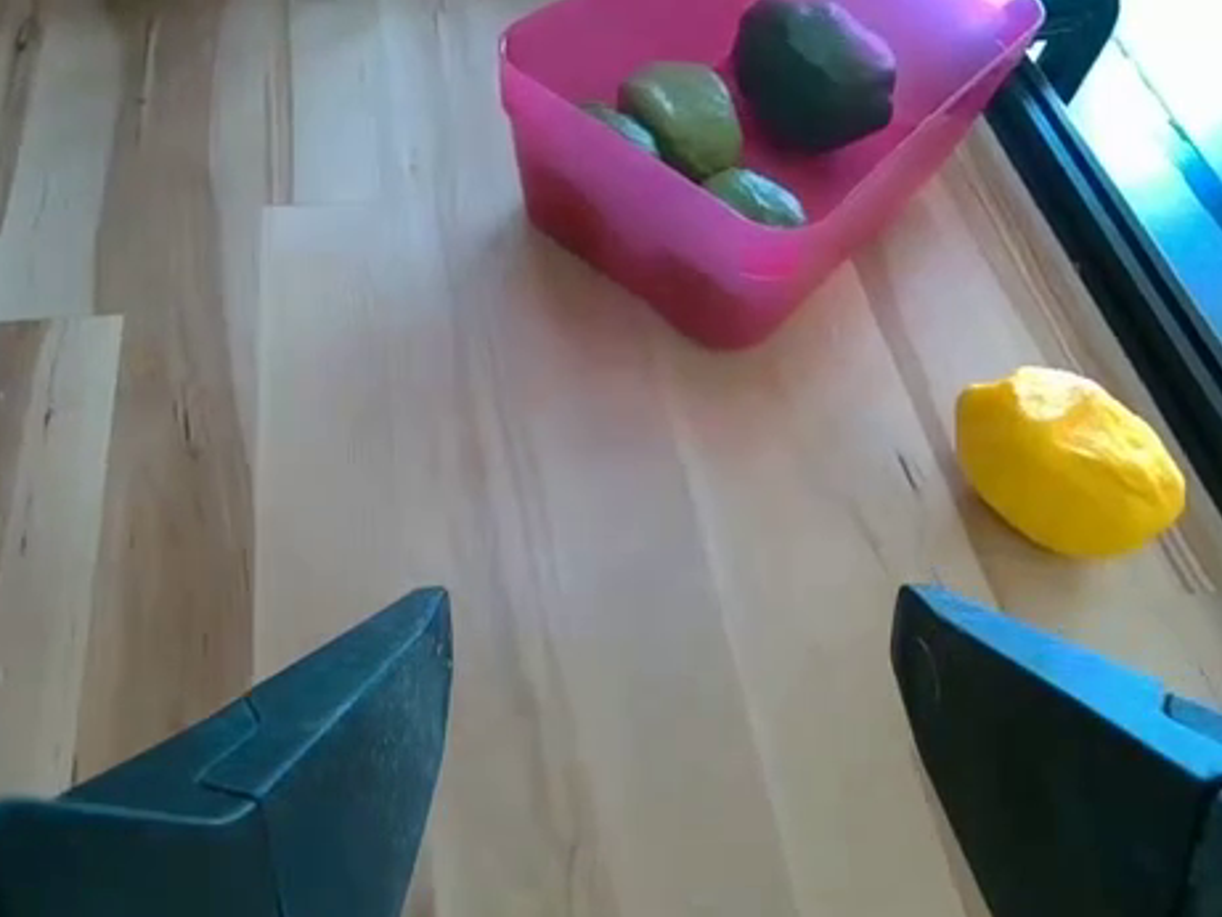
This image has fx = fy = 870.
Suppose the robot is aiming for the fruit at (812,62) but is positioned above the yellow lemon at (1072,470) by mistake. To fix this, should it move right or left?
left

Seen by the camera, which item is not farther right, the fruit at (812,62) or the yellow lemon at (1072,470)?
the fruit

